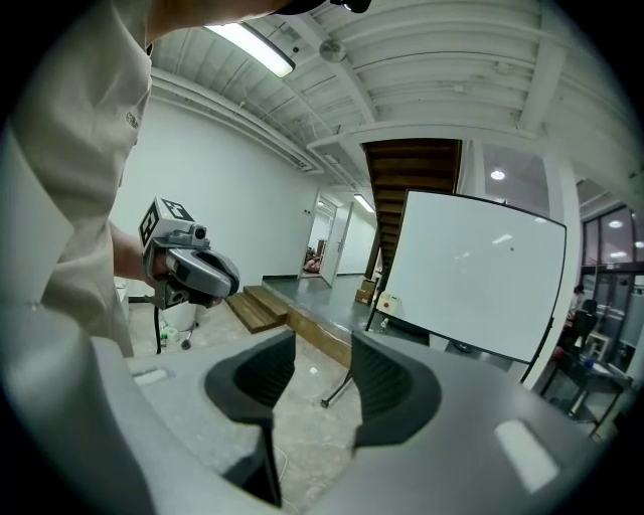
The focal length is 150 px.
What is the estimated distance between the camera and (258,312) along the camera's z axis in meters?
1.93

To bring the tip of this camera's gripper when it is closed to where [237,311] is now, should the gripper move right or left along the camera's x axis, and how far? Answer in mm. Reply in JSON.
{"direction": "left", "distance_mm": 1127}

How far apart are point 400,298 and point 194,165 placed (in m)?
2.63

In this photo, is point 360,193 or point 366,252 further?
point 366,252

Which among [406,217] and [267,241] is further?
[267,241]

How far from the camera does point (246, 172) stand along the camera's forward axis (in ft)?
6.44

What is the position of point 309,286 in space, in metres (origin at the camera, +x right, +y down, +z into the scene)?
(-0.287, 0.600, 3.141)

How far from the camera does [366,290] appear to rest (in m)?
2.86

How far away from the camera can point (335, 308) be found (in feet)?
7.45

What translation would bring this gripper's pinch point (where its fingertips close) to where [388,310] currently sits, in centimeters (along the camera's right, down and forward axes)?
(41.6, 27.5, 76.4)

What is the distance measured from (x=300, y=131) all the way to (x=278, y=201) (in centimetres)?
124.2

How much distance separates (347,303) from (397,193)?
2.08 m

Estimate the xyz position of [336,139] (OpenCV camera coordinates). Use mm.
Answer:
(176, -1542, 1670)

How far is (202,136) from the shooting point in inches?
52.33

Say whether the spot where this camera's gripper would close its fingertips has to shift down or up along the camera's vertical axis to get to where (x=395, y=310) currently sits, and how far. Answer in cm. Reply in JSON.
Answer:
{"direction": "down", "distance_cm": 30.0}

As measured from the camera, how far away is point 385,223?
117.58 inches

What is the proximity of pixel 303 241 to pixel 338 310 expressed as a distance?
1.72 m

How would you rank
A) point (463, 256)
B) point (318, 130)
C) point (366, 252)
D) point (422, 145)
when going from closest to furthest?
point (463, 256) → point (422, 145) → point (318, 130) → point (366, 252)

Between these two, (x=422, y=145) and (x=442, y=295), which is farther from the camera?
(x=422, y=145)

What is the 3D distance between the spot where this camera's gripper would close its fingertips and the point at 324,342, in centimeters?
174.3

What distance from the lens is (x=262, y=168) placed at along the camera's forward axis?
2148 millimetres

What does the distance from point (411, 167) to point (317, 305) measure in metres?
2.42

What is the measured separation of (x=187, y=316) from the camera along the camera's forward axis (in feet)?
3.91

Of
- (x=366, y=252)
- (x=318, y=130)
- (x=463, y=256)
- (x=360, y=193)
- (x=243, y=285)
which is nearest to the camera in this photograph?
(x=463, y=256)

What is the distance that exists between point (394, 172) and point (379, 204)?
0.72 metres

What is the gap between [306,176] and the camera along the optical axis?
291.3 centimetres

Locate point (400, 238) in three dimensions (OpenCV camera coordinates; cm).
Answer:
(52.5, -12.7, 95.1)
